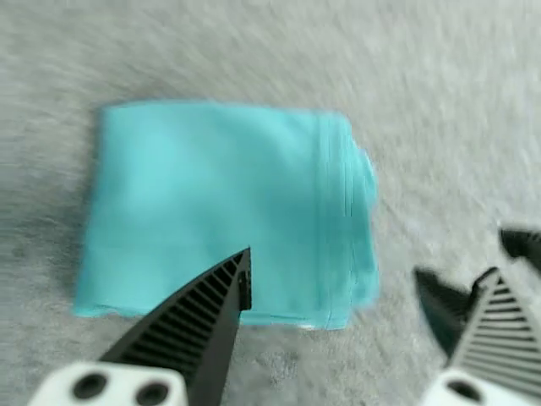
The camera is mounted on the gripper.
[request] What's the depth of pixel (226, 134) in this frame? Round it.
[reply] 23 centimetres or so.
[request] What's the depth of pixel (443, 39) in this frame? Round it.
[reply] 34 centimetres or so.
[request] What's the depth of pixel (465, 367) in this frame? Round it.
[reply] 8 centimetres or so.
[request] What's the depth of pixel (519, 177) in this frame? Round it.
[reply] 31 centimetres or so.
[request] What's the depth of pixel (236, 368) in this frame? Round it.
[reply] 23 centimetres or so.
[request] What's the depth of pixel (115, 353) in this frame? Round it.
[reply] 8 centimetres or so.
